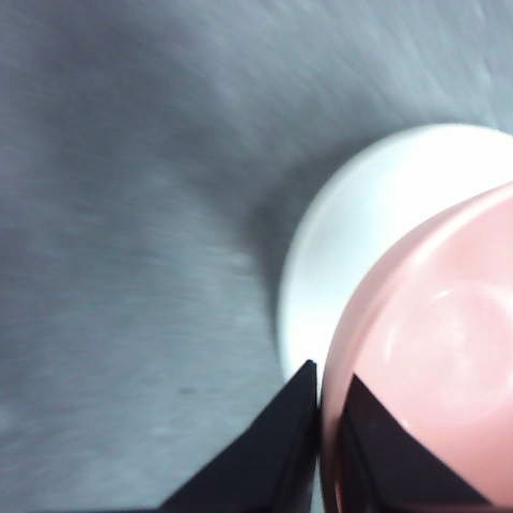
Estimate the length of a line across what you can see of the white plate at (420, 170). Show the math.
Real span ≈ 15.8 cm
Edges: (278, 321), (489, 129)
Span in pixels = √((489 - 278)² + (321 - 129)²) = 285 px
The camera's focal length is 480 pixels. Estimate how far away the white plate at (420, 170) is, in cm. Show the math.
Distance = focal length × real span / span in pixels = 480 × 15.8 / 285 = 26.6 cm
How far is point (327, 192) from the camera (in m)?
0.245
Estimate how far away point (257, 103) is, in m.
0.261
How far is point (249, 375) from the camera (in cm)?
24.9
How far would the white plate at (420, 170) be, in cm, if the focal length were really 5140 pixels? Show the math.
Distance = focal length × real span / span in pixels = 5140 × 15.8 / 285 = 285.0 cm
